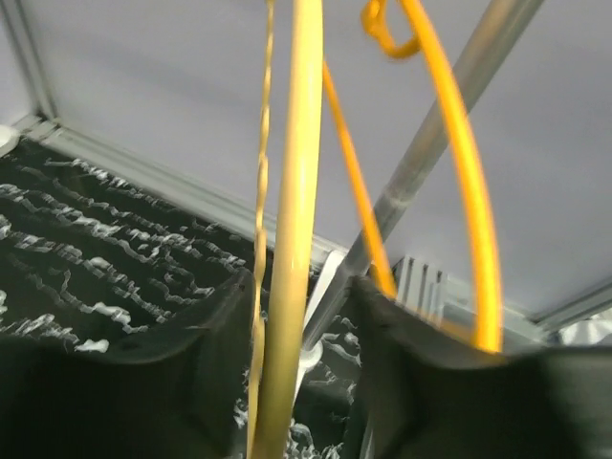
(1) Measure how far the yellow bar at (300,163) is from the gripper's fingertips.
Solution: Close to 52 millimetres.
